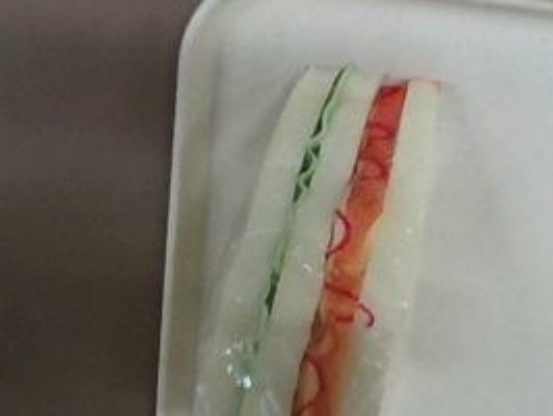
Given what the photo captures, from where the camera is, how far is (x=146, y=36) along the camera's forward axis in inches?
11.46

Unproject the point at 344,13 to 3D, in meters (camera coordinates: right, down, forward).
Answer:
(0.023, -0.067, 0.275)

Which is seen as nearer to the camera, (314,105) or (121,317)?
(314,105)

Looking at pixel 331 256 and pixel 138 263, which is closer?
pixel 331 256

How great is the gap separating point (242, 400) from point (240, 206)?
0.300 ft

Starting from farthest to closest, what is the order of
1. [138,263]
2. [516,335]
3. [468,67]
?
1. [138,263]
2. [516,335]
3. [468,67]

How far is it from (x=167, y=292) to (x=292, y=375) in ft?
0.312

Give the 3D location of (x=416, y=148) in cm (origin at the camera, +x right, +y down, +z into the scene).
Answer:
(4.8, -2.0, 27.3)

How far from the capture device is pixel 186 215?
0.993 ft

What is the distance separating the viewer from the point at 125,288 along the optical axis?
320mm

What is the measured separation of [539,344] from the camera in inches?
11.61

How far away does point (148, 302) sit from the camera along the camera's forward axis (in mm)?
320

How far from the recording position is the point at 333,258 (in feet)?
0.805

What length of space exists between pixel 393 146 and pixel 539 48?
6.0 centimetres

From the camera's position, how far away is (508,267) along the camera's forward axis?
289mm

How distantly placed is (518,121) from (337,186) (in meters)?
0.070

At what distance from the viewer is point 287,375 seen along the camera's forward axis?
22.7 centimetres

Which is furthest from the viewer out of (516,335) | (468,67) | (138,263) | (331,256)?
(138,263)

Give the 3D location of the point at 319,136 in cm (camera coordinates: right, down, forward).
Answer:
(1.5, -2.4, 26.8)

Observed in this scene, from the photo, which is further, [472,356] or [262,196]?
[472,356]

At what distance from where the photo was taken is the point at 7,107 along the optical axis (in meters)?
0.308

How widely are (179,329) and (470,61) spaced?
0.489 feet

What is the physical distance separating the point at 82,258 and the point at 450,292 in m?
0.142
